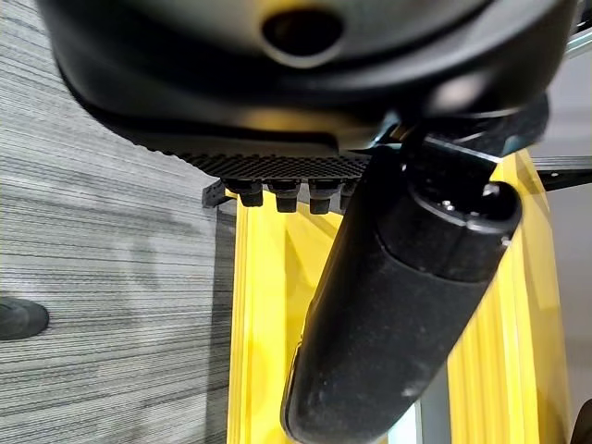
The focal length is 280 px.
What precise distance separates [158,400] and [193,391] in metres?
0.07

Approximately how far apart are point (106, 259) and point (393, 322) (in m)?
0.60

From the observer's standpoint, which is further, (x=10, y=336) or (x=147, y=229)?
(x=147, y=229)

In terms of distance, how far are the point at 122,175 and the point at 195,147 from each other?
601 millimetres

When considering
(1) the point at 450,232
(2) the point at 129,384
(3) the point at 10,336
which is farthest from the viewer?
(2) the point at 129,384

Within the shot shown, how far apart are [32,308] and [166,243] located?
0.23m

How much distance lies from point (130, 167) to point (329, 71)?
63.6cm

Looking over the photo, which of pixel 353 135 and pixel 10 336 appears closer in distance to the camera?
pixel 353 135

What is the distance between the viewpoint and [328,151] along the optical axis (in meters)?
0.07

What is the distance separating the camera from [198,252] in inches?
24.91

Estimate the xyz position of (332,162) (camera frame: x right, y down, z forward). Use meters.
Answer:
(0.006, -0.019, 0.077)

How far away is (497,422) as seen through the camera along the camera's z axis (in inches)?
9.06

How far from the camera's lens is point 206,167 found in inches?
3.26

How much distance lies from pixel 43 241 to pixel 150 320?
224 millimetres

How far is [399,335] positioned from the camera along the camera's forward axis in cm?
6.6

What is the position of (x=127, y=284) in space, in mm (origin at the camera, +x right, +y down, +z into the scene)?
(-348, 98, 537)

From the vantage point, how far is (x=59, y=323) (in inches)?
18.50

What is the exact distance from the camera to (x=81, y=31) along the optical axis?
44 millimetres

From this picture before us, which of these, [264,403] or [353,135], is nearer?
[353,135]

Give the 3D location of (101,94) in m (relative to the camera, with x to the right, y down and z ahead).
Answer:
(-0.038, -0.025, 0.051)

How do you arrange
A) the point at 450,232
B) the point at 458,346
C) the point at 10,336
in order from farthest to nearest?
the point at 10,336, the point at 458,346, the point at 450,232

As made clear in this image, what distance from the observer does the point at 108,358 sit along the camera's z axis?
1.664 feet

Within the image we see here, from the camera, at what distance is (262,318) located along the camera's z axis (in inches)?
20.32
